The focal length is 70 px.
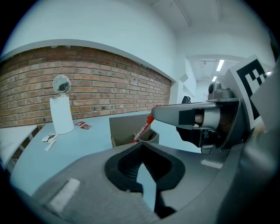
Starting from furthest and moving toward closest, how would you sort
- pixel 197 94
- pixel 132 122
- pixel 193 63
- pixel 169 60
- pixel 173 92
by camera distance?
pixel 197 94 → pixel 193 63 → pixel 173 92 → pixel 169 60 → pixel 132 122

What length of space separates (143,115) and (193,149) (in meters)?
0.313

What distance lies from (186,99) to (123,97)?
7.040 feet

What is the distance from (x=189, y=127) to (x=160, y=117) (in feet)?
0.160

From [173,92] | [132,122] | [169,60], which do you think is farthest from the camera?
[173,92]

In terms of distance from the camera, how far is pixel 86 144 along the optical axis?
0.767 feet

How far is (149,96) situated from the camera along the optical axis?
101.7 centimetres

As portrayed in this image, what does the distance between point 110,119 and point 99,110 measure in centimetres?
51.9

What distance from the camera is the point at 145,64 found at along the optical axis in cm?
73.3

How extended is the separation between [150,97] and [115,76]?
1.982 feet

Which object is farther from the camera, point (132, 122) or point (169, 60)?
point (169, 60)

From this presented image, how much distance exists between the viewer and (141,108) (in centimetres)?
94.5

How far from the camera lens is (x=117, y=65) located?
0.593 m

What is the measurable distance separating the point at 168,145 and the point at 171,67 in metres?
1.414

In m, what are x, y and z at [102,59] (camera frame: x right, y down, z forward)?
(-0.361, -0.488, 0.479)

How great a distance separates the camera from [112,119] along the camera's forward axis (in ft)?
0.574

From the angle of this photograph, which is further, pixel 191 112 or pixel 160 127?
pixel 160 127

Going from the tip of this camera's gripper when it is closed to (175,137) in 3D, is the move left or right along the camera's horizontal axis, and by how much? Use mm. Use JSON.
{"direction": "right", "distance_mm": 213}

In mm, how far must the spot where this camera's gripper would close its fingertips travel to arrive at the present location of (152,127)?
379

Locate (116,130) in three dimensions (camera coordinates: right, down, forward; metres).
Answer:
(-0.071, 0.058, 0.182)

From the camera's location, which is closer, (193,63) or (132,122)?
(132,122)

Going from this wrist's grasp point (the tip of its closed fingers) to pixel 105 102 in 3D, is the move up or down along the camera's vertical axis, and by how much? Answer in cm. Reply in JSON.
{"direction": "up", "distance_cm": 13.9}

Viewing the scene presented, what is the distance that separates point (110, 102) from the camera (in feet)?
2.119

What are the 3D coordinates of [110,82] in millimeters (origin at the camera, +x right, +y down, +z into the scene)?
(-298, -292, 596)

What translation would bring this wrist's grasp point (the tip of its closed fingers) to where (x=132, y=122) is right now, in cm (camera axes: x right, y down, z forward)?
(-3.2, -1.6, 10.0)

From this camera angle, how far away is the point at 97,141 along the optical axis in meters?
0.268

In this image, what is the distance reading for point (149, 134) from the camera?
0.255 metres
